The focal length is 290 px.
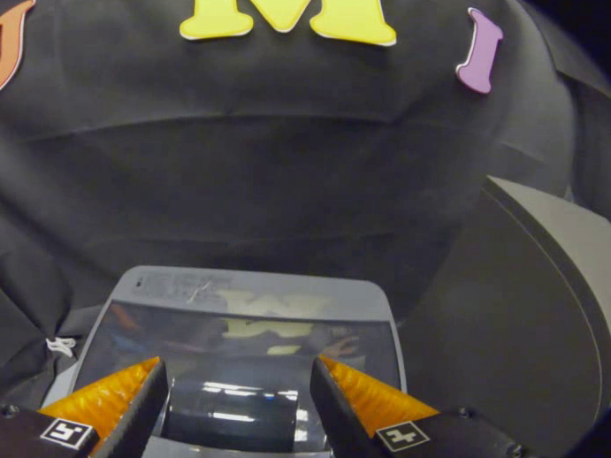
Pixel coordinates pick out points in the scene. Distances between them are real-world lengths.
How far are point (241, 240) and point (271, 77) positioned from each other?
1.328 feet

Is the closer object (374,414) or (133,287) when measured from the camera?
(374,414)

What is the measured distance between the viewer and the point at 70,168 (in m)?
0.422

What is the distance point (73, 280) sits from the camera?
0.621 meters

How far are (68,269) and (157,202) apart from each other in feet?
1.351

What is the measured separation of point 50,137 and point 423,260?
98.6 cm

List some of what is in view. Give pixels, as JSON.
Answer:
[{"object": "large smooth grey panel", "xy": [593, 285]}, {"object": "washing machine lid", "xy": [239, 347]}]

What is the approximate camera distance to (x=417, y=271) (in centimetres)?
80.9

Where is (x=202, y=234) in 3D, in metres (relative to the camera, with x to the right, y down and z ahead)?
(-0.228, 0.013, 0.604)

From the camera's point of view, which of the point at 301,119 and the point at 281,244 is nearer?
the point at 301,119

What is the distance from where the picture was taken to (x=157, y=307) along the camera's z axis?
0.259 meters

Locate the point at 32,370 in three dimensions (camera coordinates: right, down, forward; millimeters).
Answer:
(-947, 573, 521)

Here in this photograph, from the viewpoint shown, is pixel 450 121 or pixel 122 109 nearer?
pixel 122 109

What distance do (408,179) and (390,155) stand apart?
8.3 centimetres

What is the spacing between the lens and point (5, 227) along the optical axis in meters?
0.433

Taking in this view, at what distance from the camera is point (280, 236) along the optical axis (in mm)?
640

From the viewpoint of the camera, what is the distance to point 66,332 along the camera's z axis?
663mm

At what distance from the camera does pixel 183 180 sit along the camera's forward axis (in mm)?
509
